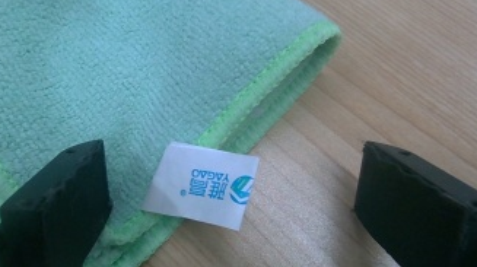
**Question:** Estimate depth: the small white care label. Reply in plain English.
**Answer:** It's roughly 8.8 cm from the lens.

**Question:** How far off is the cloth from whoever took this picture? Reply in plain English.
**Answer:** Somewhere near 9.8 cm.

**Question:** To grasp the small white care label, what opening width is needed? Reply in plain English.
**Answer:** 2.9 cm

